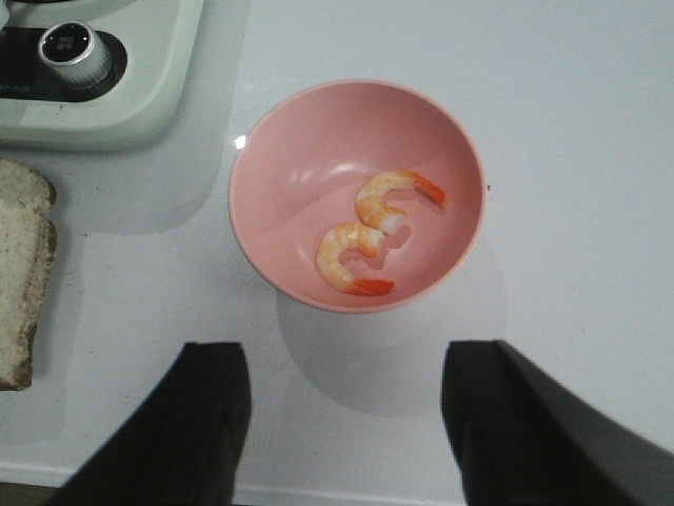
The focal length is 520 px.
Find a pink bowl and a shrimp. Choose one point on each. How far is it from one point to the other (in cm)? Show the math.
Pink bowl: pixel (340, 132), depth: about 31.9 cm
Shrimp: pixel (350, 236), depth: about 31.4 cm
Gap across the image: about 6.4 cm
Depth gap = 31.9 - 31.4 = 0.5 cm
Distance = sqrt(gap across the image^2 + depth gap^2) = sqrt(6.4^2 + 0.5^2) = 6.4 cm
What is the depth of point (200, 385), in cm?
9.1
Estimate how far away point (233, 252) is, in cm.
33.2
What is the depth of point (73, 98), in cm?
30.2
